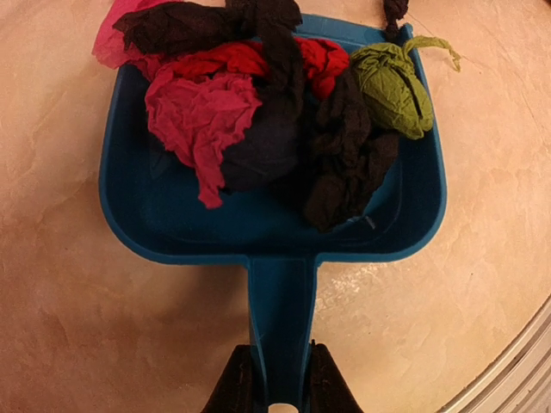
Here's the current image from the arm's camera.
the spot at pixel x=278, y=79 further than 4.9 inches from cam
Return JSON.
=> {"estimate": false}
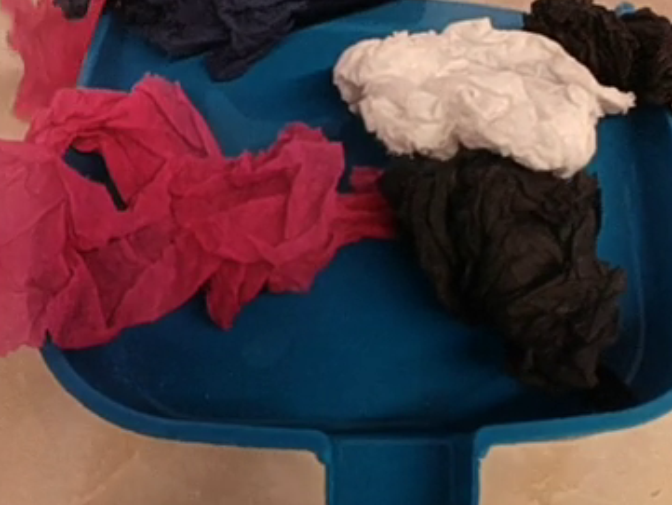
the spot at pixel x=328, y=224 further than 6.1 inches from cam
Return JSON.
=> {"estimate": false}
